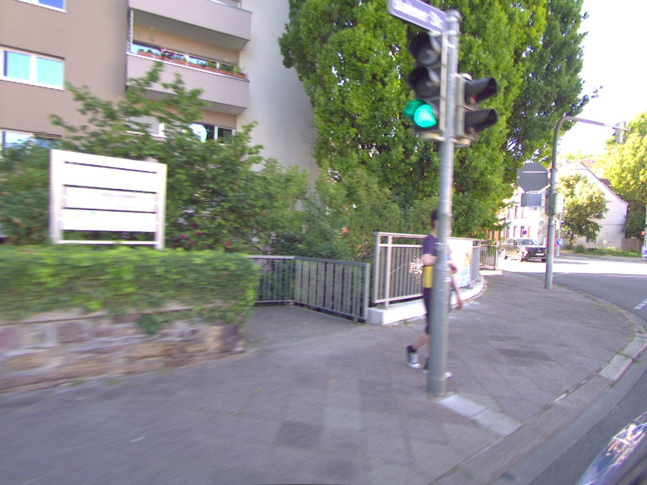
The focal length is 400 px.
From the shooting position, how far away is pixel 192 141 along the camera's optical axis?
6336mm

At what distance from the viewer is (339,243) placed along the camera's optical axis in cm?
854

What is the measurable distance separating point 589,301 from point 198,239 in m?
8.73

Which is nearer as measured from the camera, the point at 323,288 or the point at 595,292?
the point at 323,288

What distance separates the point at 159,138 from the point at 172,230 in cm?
151

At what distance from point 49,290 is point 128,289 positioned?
600 millimetres

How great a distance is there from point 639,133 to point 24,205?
240ft

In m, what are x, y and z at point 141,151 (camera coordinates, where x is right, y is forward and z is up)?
(-2.73, 5.87, 1.32)

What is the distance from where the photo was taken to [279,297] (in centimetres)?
754

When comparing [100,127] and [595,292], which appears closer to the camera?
[100,127]

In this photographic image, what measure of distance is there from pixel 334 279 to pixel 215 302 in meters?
2.43

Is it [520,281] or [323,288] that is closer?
[323,288]

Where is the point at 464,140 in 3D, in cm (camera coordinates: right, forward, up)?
(130, 379, 92)

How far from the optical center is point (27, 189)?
550 centimetres

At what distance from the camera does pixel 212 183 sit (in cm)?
671

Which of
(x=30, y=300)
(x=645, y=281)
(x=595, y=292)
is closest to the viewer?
(x=30, y=300)

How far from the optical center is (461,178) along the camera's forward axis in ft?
39.7

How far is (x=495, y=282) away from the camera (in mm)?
12228

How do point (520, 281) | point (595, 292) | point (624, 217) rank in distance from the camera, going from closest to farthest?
point (595, 292)
point (520, 281)
point (624, 217)

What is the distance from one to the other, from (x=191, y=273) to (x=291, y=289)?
12.5 ft

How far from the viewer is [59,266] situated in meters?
3.13

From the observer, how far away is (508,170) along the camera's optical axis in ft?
49.3

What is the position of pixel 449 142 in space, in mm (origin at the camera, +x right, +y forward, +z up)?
(1132, 3664, 870)
